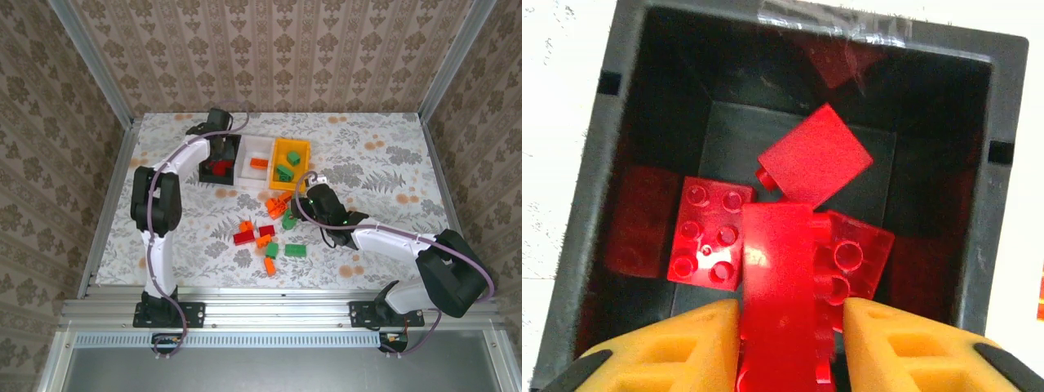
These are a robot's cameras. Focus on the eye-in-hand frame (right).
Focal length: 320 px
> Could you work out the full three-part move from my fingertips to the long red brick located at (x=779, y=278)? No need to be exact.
Left 0 centimeters, then up 1 centimeter, then forward 0 centimeters.
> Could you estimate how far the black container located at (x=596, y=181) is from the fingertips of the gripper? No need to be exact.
7 centimeters.
